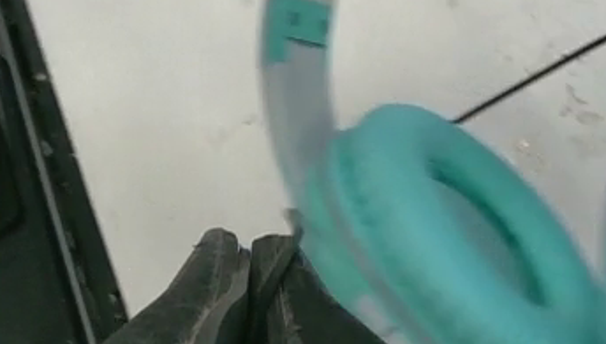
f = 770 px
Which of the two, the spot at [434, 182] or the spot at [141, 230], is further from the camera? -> spot at [141, 230]
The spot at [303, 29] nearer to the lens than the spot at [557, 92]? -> yes
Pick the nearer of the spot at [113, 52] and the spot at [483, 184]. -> spot at [483, 184]
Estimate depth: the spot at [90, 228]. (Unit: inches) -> 17.9
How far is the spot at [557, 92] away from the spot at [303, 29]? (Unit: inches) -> 8.0
